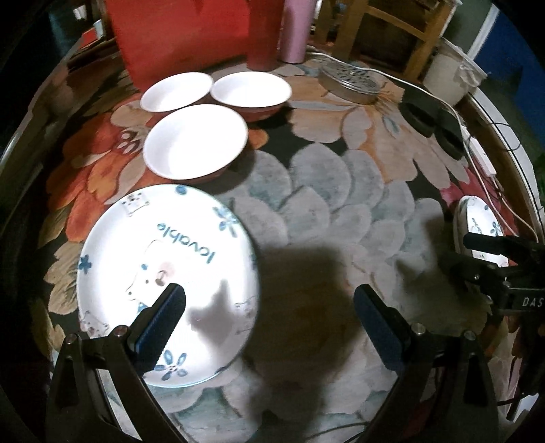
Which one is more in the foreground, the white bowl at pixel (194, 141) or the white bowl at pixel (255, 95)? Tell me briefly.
Should be the white bowl at pixel (194, 141).
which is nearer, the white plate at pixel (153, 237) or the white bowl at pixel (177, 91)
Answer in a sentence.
The white plate is closer to the camera.
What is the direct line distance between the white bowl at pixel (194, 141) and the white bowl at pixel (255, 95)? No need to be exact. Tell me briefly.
13 cm
